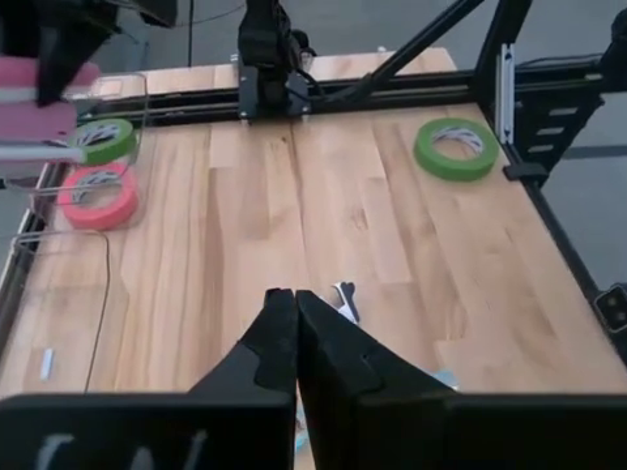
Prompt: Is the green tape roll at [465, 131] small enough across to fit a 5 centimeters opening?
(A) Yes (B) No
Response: B

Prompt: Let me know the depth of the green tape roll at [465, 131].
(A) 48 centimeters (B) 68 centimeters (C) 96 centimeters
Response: B

